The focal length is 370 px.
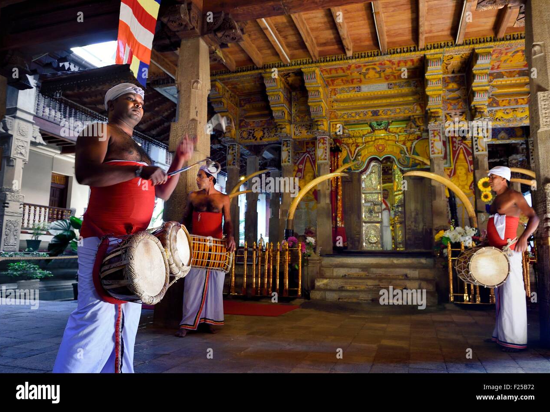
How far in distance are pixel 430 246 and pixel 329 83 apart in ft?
19.5

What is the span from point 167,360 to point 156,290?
57.3 inches

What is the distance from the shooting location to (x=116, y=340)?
84.8 inches

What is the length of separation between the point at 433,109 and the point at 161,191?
30.4 feet

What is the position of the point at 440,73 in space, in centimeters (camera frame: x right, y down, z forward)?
(413, -331, 921)

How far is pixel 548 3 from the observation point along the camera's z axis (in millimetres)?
4470

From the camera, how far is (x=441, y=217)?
382 inches

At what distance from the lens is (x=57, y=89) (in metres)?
10.7

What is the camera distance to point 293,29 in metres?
8.33

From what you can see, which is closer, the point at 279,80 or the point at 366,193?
the point at 279,80

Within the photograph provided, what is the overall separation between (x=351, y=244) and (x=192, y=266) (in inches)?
350

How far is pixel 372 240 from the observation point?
508 inches

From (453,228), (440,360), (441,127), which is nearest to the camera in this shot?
(440,360)

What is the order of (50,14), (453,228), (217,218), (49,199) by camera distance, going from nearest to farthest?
(217,218), (50,14), (453,228), (49,199)

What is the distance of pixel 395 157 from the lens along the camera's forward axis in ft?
38.1

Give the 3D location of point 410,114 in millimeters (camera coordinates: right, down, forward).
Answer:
(3947, -2685, 10786)

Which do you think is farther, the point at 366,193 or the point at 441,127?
the point at 366,193

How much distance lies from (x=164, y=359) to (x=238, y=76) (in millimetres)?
8548

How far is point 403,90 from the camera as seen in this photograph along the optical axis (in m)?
10.6

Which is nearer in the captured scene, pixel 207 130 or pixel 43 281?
pixel 207 130

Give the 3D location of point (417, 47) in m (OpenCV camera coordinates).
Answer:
(3.41, -3.81, 8.85)

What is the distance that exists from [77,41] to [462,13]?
286 inches

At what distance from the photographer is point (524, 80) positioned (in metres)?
10.1
